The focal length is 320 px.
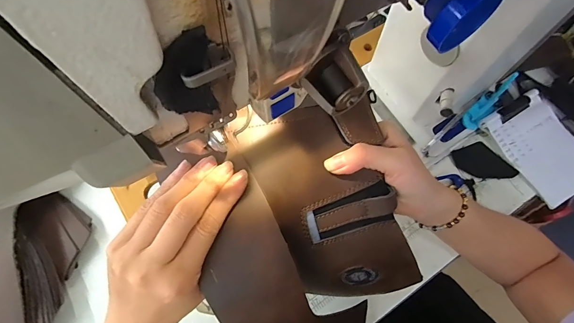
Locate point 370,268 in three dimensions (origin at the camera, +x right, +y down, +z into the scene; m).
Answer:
(0.074, 0.095, 0.273)

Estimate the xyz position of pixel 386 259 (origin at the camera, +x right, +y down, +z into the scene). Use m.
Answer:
(0.087, 0.085, 0.267)

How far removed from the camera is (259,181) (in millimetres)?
240

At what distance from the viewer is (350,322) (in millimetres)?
312

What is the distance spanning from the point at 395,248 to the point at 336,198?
0.228ft

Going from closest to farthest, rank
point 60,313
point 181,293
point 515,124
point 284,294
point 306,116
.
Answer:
point 181,293 → point 284,294 → point 306,116 → point 60,313 → point 515,124

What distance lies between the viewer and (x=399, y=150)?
24.2cm

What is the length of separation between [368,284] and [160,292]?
18.3 cm

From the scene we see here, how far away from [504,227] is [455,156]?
0.449 feet

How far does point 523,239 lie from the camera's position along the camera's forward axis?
1.062ft

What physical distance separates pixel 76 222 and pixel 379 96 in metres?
0.444

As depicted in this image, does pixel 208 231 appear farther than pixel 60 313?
No

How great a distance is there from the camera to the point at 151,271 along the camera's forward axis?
0.195m

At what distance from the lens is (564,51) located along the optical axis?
47.4 centimetres

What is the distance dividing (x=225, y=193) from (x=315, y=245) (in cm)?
8.9

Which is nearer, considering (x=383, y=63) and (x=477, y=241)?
(x=477, y=241)

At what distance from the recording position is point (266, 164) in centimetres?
24.6

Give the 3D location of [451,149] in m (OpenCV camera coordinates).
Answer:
(0.233, -0.017, 0.434)

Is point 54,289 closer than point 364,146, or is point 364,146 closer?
point 364,146

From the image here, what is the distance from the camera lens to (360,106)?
0.256m

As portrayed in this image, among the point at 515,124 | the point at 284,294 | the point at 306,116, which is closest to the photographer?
the point at 284,294

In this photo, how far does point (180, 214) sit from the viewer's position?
202 millimetres

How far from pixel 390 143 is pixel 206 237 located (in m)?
0.159
